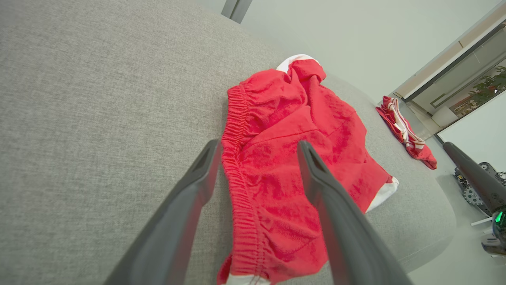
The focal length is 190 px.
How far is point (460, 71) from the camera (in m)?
2.970
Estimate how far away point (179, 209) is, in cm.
6.7
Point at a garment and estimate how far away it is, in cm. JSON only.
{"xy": [419, 151], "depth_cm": 44.6}
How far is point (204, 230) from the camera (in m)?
0.134
